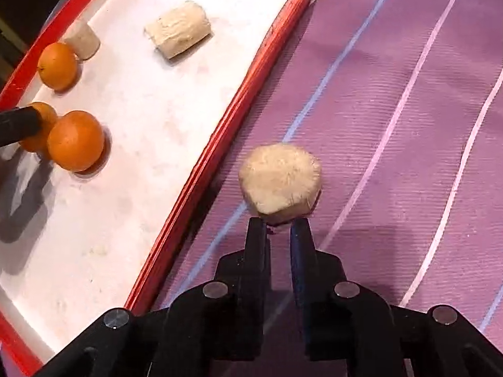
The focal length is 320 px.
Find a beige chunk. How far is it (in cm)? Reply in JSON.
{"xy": [281, 183], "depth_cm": 12.3}
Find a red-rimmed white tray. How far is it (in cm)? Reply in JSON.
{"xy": [226, 128], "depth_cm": 13.6}
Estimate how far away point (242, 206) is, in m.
0.146
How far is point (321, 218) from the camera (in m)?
0.138
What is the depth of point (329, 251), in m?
0.131
